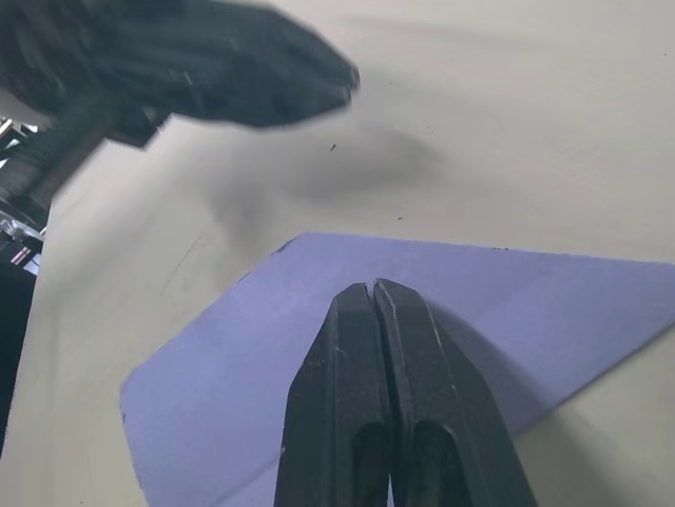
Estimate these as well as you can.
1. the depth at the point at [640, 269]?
0.079 meters
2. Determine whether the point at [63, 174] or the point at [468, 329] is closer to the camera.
the point at [468, 329]
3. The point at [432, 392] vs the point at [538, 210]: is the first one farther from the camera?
no
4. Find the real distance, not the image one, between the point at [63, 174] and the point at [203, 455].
0.083 meters
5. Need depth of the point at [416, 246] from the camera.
0.110 meters
